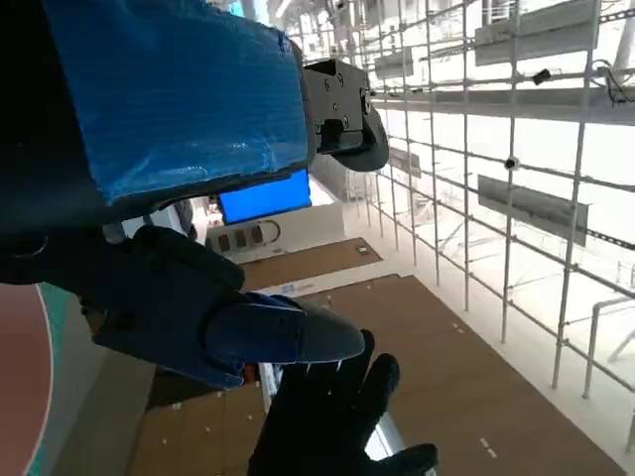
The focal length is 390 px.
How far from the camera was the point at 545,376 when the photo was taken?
103.04 inches

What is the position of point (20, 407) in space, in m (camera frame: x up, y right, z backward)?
(-0.120, -0.214, -0.278)

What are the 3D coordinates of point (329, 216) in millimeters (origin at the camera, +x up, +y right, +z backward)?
(297, 171, -4869)

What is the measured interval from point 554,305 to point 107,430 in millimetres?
3159

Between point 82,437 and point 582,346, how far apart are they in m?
3.152

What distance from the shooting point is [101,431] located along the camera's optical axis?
212.5 centimetres

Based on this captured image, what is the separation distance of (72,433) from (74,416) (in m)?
0.091

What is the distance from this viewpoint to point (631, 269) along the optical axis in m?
2.456

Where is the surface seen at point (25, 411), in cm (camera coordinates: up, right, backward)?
(-12.3, -21.0, -27.8)

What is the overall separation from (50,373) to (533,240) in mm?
3391

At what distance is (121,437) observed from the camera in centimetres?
227.4

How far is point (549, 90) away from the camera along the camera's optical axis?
2.518 metres

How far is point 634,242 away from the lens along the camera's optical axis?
238.2cm

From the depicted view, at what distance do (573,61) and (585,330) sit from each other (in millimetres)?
1794

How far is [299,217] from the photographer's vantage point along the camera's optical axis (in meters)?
4.775

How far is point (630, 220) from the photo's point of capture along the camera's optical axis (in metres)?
2.362

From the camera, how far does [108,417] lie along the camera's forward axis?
2226mm
